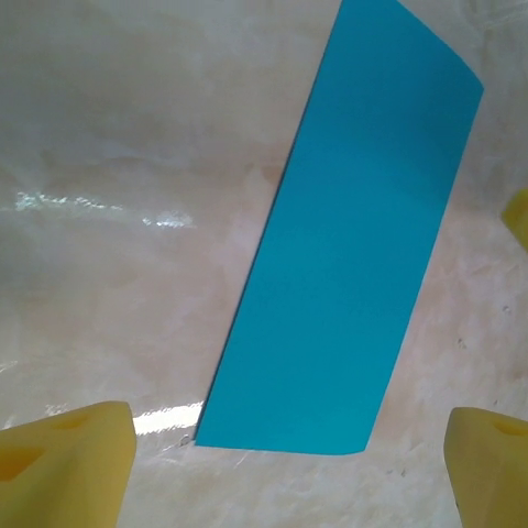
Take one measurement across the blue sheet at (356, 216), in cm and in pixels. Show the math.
True size ≈ 19.7 cm
Edge pixels: (277, 450), (422, 24)
Apparent size = √((422 − 277)² + (450 − 24)²) = 450 px
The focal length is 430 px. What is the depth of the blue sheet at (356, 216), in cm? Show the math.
Distance from the camera = focal length × true size / apparent size = 430 × 19.7 / 450 = 18.8 cm
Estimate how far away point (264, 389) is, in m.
0.17
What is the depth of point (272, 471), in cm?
18.6
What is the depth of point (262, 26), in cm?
14.4
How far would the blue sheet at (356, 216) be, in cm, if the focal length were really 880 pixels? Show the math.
Distance from the camera = focal length × true size / apparent size = 880 × 19.7 / 450 = 38.5 cm
